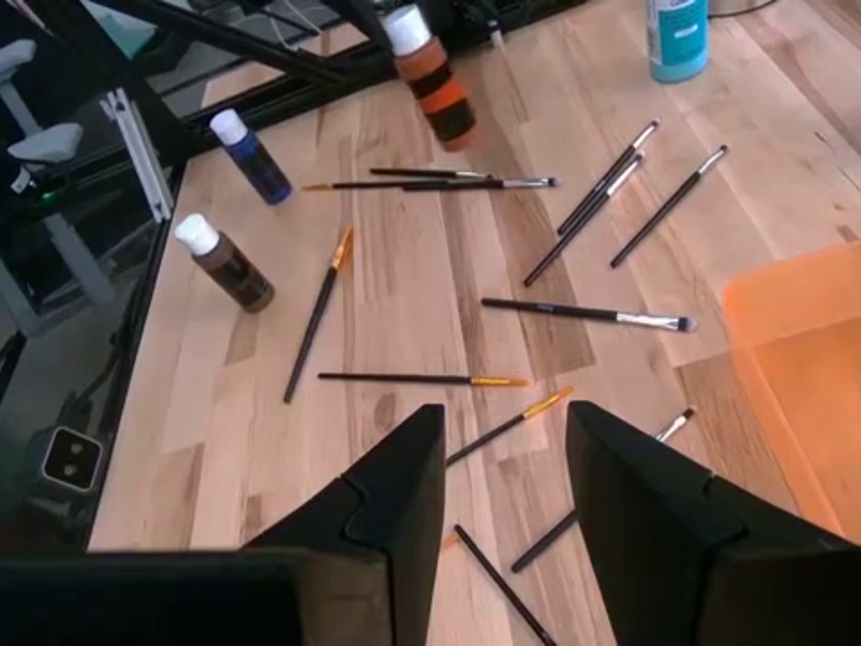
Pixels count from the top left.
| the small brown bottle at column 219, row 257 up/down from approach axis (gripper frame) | 5.9 centimeters down |
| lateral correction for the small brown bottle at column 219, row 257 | left |
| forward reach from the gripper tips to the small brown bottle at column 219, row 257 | 36.0 centimeters |
